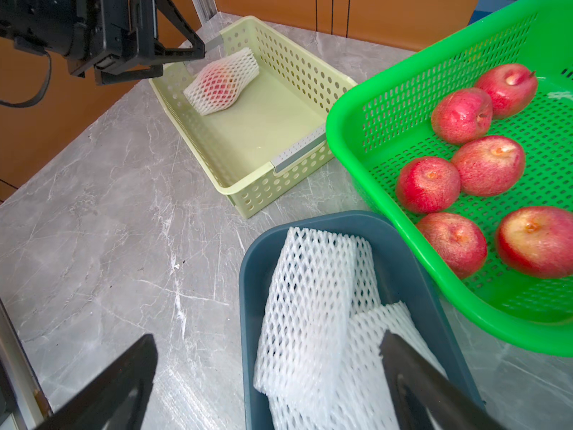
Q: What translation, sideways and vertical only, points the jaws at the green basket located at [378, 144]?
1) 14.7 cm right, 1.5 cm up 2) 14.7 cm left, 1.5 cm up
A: 1)
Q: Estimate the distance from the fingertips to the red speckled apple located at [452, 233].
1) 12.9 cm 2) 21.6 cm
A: 2)
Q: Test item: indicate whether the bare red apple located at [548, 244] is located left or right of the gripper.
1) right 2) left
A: 1)
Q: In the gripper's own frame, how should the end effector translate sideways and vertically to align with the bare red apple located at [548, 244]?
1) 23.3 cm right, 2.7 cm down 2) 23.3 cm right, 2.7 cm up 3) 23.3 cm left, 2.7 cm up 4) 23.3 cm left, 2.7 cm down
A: 1)
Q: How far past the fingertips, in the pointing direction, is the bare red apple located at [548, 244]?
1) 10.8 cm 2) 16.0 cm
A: 1)
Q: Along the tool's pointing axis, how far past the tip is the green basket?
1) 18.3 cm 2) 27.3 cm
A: 2)
